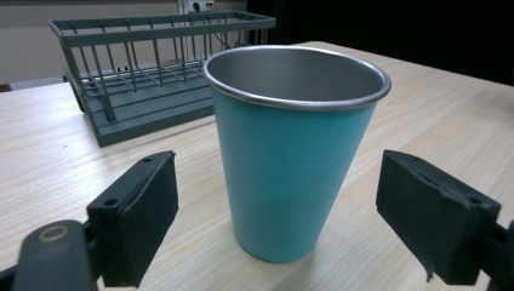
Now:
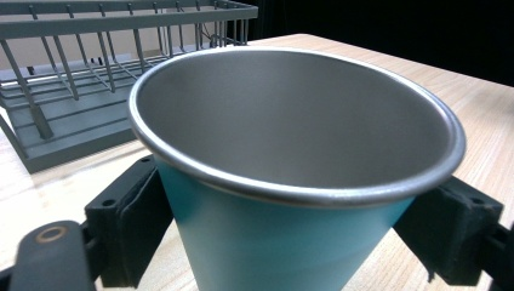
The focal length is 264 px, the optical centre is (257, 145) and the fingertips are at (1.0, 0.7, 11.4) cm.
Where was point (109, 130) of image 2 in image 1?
[155, 117]
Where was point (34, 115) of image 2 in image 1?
[104, 104]
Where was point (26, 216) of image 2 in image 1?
[97, 176]
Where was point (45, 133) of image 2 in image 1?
[110, 118]
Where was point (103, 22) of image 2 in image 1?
[155, 32]
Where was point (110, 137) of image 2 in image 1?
[155, 123]
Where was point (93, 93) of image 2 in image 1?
[146, 88]
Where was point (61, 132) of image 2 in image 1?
[121, 117]
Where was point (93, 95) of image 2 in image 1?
[143, 90]
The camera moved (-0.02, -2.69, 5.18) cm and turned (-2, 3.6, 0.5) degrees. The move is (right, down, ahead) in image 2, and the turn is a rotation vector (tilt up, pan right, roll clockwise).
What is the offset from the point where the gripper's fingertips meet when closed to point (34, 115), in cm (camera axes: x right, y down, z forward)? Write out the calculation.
Same point in image 1: (104, 104)
Lens distortion: small
Without the rotation = (104, 104) rotated by (2, -3.6, -0.5) degrees = (80, 94)
Disparity in x = 80 - 34 = 46 px
Pixels from centre = 80 - 257 = -177 px
Depth = (focal length × move right - pixels from centre × move ahead) / disparity = (264 × (-0.02) - (-177) × 5.18) / 46 = (-5.28 - (-916.86)) / 46 = 911.58 / 46 = 19.8 cm
Right of the camera ≈ -16.9 cm
Down from the camera ≈ -2.3 cm
Offset = (right, down, depth) - fingertips = (-16.9, -2.3, 19.8) - (1.0, 0.7, 11.4) = (-17.9, -3.0, 8.4) cm
Between the fingers? no
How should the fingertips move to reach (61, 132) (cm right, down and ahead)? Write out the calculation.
Same point in image 1: (121, 117)
Lens distortion: small
Without the rotation = (121, 117) rotated by (2, -3.6, -0.5) degrees = (98, 108)
Disparity in x = 98 - 61 = 37 px
Pixels from centre = 98 - 257 = -159 px
Depth = (focal length × move right - pixels from centre × move ahead) / disparity = (264 × (-0.02) - (-159) × 5.18) / 37 = (-5.28 - (-823.62)) / 37 = 818.34 / 37 = 22.1 cm
Right of the camera ≈ -16.6 cm
Down from the camera ≈ -1.1 cm
Offset = (right, down, depth) - fingertips = (-16.6, -1.1, 22.1) - (1.0, 0.7, 11.4) = (-17.6, -1.8, 10.7) cm
Between the fingers? no
